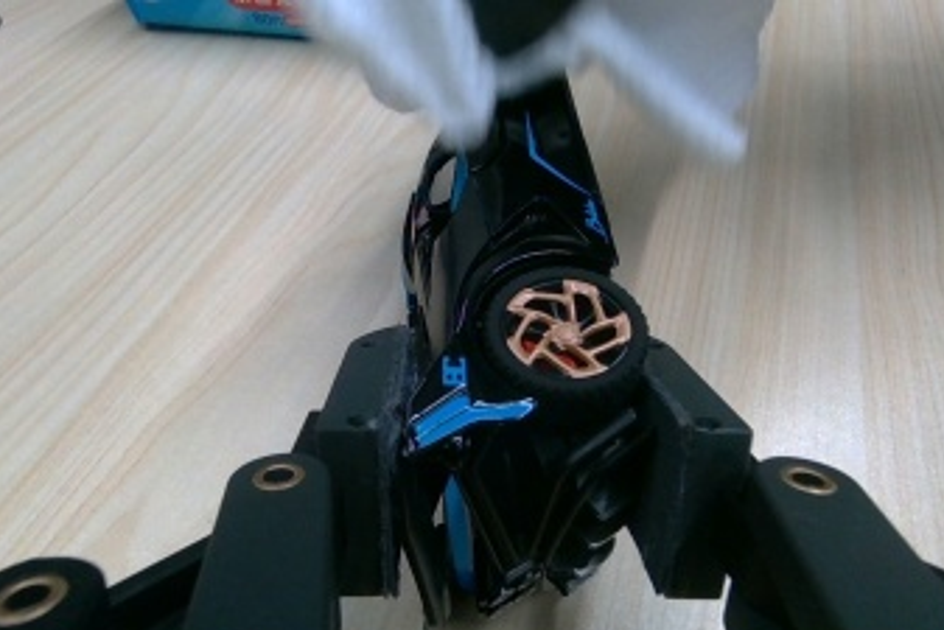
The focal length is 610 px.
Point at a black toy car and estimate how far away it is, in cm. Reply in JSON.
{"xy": [530, 329], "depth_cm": 7.2}
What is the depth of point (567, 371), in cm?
6.9
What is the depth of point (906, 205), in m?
0.184
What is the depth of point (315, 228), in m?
0.195
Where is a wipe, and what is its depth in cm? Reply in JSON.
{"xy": [676, 49], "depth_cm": 12.7}
